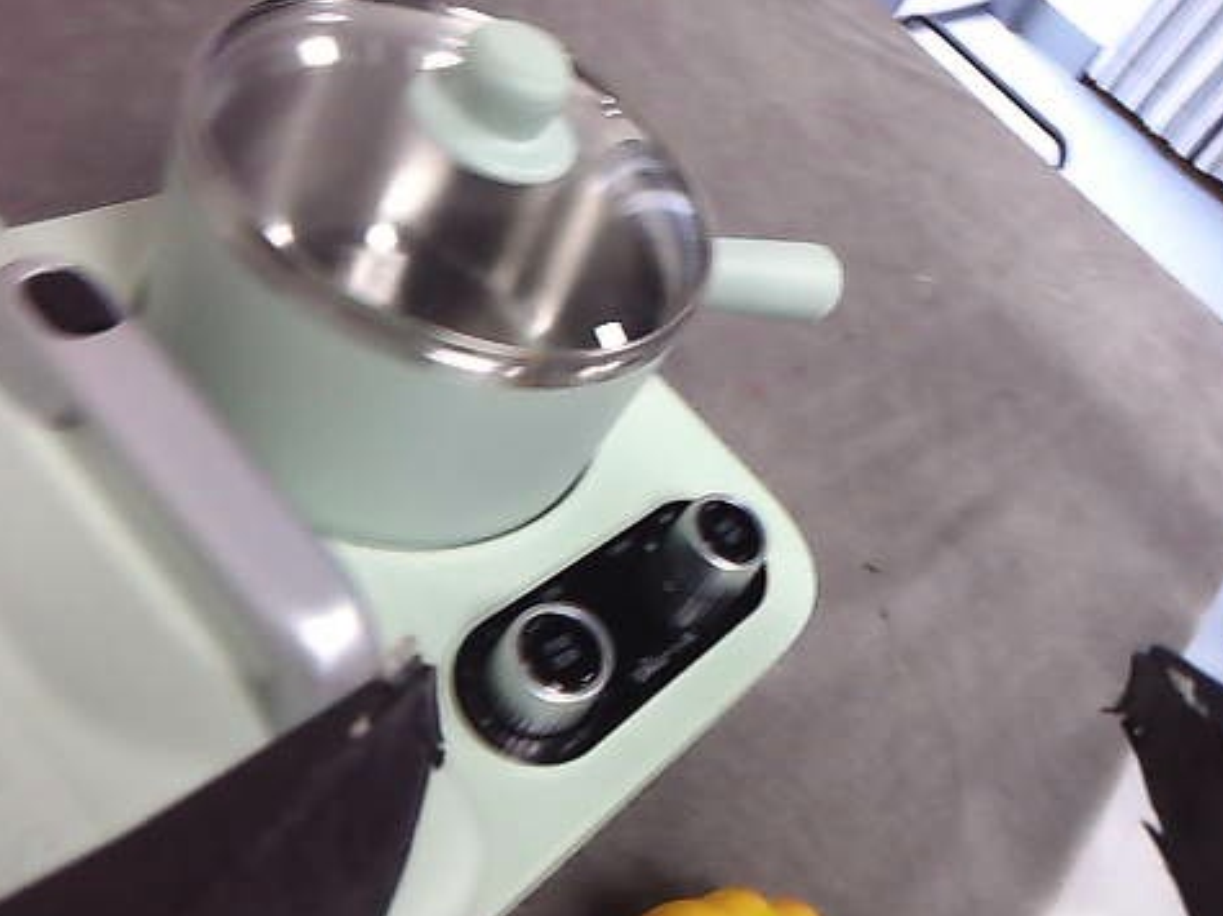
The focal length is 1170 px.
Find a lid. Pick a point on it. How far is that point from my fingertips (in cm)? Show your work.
Where the fingertips would meet: at (795, 689), depth ≈ 12.3 cm
Lid: at (408, 156), depth ≈ 34.0 cm
Ahead = object depth - fingertip depth = 34.0 - 12.3 = 21.7 cm
Right of the fingertips ≈ -11.0 cm
Down from the fingertips ≈ -10.3 cm
Straight-line distance = √(ahead² + right² + down²) = √(21.7² + (-11.0)² + (-10.3)²) = 26.4 cm
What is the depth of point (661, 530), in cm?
42.1
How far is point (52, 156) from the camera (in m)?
0.464
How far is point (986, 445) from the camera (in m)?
0.658
